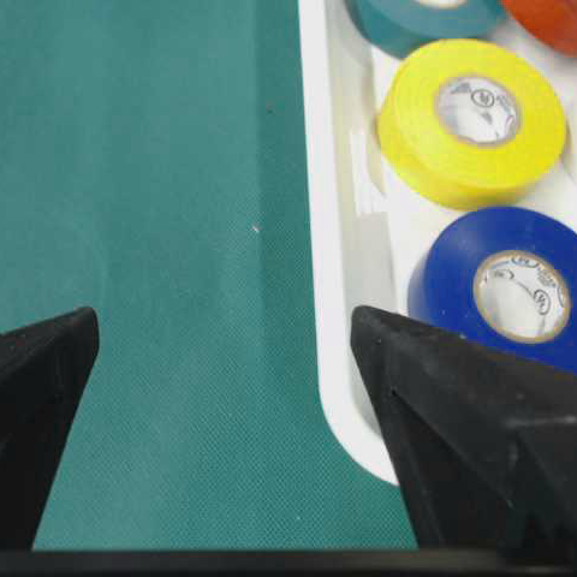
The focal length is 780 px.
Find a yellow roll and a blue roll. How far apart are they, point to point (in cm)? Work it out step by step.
Yellow roll: at (471, 123), depth: about 34.1 cm
Blue roll: at (397, 24), depth: about 33.6 cm
Offset across the image: about 5.3 cm
Depth offset = 34.1 - 33.6 = 0.5 cm
Straight-line distance = sqrt(offset across the image^2 + depth offset^2) = sqrt(5.3^2 + 0.5^2) = 5.3 cm
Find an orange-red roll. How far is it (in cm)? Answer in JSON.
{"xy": [576, 27], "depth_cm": 33.7}
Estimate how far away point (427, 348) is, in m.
0.119
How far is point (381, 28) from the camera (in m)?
0.342
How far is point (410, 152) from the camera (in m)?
0.312
